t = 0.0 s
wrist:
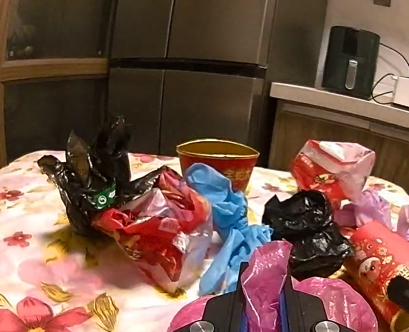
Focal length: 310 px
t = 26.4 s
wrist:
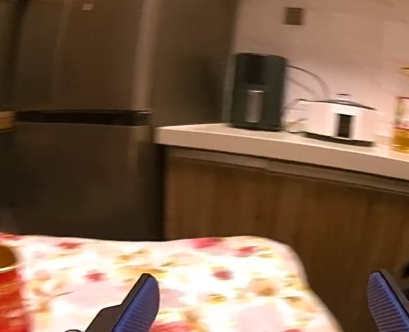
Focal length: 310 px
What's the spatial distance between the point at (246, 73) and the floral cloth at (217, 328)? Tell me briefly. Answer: Estimated: 0.98 m.
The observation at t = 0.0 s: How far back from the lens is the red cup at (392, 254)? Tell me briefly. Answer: Roughly 0.19 m.
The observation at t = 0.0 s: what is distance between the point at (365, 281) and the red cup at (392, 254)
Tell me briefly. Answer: Roughly 0.03 m.
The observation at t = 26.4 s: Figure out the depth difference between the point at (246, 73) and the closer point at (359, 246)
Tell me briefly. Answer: I'd say 0.38 m.
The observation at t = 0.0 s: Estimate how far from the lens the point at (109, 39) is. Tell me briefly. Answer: About 1.24 m.
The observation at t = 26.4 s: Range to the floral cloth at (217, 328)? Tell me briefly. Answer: 0.30 m from the camera.
